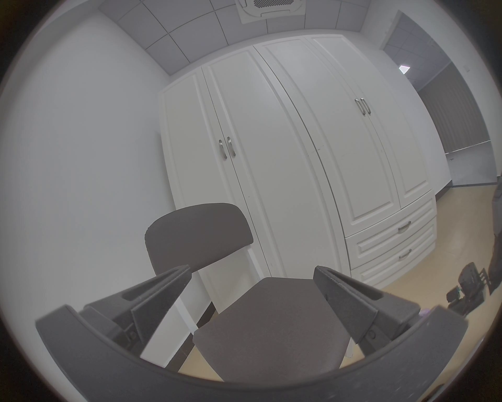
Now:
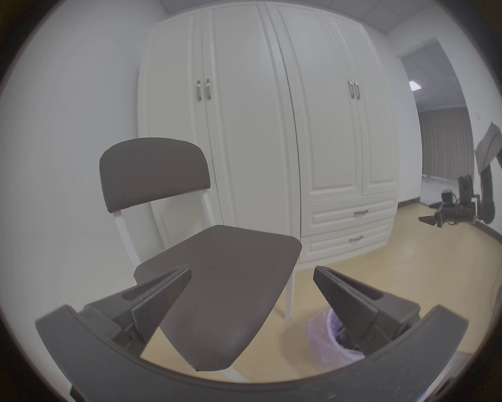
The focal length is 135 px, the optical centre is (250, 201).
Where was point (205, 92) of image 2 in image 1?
[229, 150]
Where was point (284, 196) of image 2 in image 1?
[326, 234]
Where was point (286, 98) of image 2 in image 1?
[304, 137]
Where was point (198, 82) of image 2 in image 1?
[220, 141]
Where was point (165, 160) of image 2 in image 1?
[208, 226]
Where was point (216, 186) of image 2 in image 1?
[258, 239]
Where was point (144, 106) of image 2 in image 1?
[173, 171]
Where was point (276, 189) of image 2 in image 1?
[318, 230]
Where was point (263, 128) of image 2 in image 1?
[292, 173]
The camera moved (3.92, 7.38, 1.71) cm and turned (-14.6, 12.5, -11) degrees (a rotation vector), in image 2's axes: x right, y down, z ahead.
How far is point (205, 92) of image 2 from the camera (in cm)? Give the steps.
Same point in image 1: (229, 150)
Lens distortion: too large to triangulate
Depth ~ 51.0 cm
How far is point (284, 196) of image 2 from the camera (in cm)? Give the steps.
Same point in image 1: (326, 234)
Lens distortion: too large to triangulate
Depth ~ 64.7 cm
